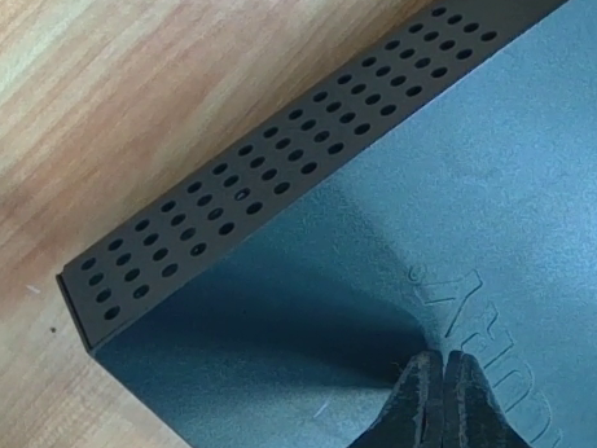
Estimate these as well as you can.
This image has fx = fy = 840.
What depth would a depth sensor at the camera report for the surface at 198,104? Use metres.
0.145
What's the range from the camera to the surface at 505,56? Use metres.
0.126
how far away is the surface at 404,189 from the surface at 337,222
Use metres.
0.012
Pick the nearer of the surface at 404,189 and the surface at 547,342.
surface at 404,189
